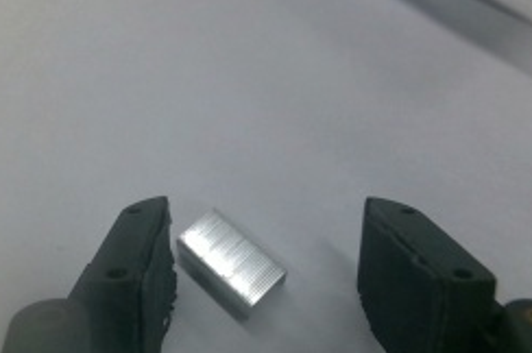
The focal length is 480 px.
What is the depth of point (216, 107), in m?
0.143
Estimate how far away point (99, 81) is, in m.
0.149
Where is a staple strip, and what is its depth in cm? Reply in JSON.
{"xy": [232, 262], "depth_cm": 11.1}
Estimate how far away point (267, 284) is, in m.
0.108
